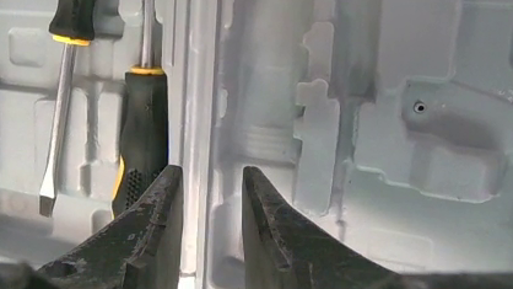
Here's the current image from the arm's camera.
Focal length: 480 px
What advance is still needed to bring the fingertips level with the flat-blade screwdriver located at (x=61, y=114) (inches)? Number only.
1.8
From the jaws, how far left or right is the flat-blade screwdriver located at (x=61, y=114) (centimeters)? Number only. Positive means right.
-6.2
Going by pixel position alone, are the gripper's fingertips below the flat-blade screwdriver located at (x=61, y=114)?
yes
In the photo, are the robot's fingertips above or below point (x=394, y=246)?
above
